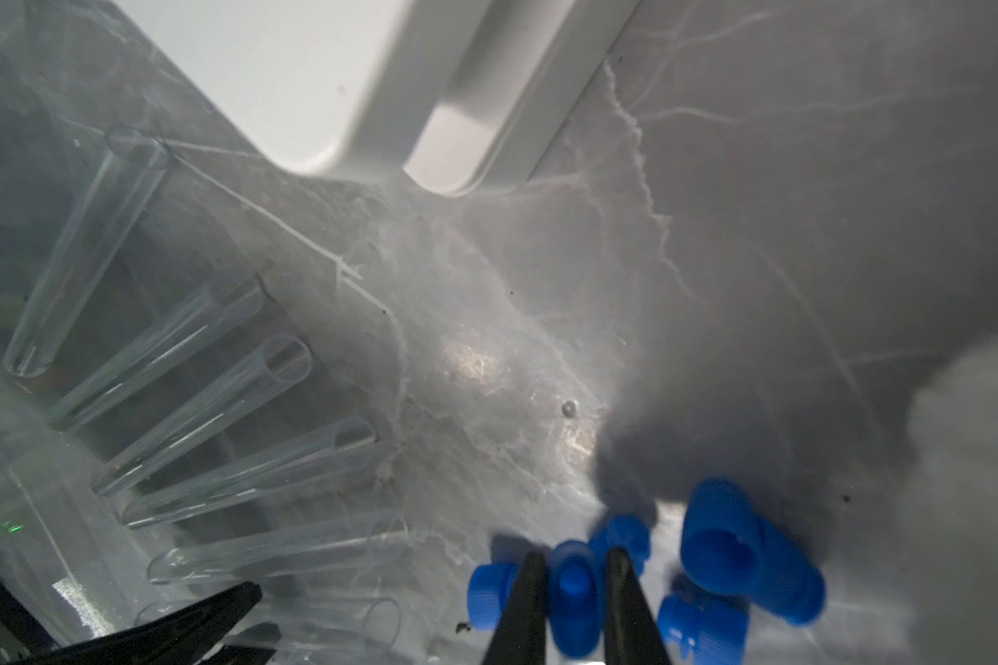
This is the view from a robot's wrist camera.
- the test tube @ (274, 366) side relative to gripper (left/right): Left.
- measured fingertip distance to the blue stopper @ (490, 582): 0.034 m.
- gripper lateral delta to the bare tube @ (106, 210): 0.169 m left.
- the bare tube @ (106, 210) depth: 0.156 m.
- the test tube @ (274, 366) depth from viewpoint: 0.144 m.
